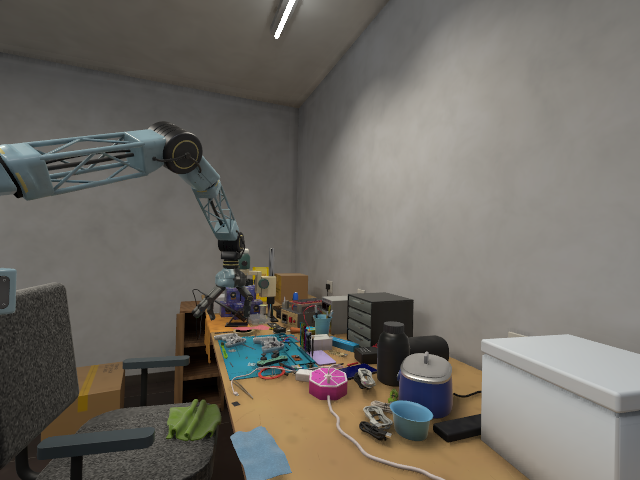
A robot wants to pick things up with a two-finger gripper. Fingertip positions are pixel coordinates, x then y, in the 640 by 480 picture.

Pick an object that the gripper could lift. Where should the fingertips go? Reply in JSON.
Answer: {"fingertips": [[389, 425], [430, 438]]}

